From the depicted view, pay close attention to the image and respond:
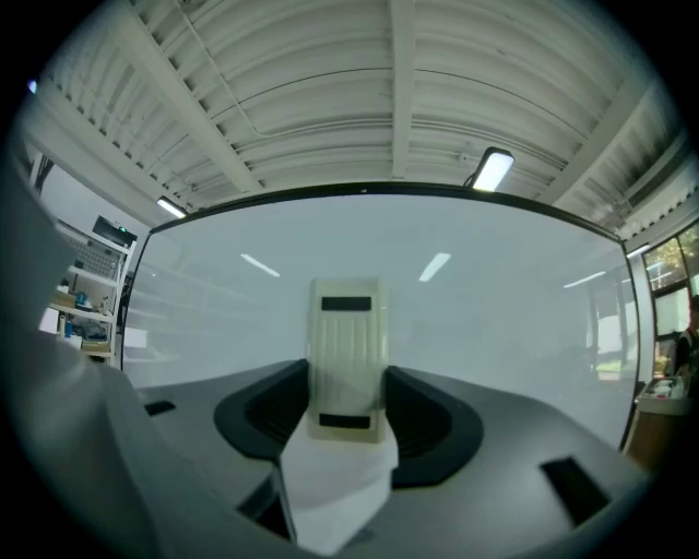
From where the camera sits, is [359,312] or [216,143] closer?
[359,312]

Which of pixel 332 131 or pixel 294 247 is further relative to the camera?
pixel 332 131

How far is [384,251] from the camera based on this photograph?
18.1cm

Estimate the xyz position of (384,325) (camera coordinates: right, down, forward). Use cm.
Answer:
(2.3, 3.0, 9.9)

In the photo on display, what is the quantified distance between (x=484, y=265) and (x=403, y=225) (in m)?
0.103

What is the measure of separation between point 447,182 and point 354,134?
3.345 feet

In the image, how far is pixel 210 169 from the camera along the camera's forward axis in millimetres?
1380

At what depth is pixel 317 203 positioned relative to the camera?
0.730 feet

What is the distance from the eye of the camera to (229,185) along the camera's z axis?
1.651m

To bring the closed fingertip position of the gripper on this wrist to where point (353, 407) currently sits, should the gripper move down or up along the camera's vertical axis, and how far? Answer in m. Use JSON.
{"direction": "down", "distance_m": 0.030}

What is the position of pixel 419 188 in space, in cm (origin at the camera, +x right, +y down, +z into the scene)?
(9.3, -11.4, 18.8)

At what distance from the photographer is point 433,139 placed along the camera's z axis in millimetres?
1015

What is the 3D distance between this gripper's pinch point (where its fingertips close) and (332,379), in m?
0.017

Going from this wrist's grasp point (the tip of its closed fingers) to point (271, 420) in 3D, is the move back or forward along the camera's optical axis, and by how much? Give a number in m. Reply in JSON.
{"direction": "back", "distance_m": 0.050}

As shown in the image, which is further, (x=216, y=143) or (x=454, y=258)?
(x=216, y=143)

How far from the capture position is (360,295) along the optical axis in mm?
103

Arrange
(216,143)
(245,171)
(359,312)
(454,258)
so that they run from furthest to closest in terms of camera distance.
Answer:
(245,171), (216,143), (454,258), (359,312)

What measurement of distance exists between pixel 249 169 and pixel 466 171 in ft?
7.255

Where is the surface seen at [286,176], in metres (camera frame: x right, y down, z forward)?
(-0.652, -1.084, 1.566)

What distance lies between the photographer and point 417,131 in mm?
983

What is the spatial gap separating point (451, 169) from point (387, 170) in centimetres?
61.8

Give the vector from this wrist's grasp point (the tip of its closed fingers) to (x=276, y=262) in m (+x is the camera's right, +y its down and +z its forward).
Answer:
(-0.086, -0.072, 0.102)

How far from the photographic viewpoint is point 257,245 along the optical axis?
22.6 cm

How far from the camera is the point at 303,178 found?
159.5cm

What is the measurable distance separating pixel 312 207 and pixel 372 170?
155.1 centimetres

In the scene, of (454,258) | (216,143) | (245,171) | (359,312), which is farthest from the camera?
(245,171)

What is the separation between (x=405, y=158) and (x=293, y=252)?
4.325 ft
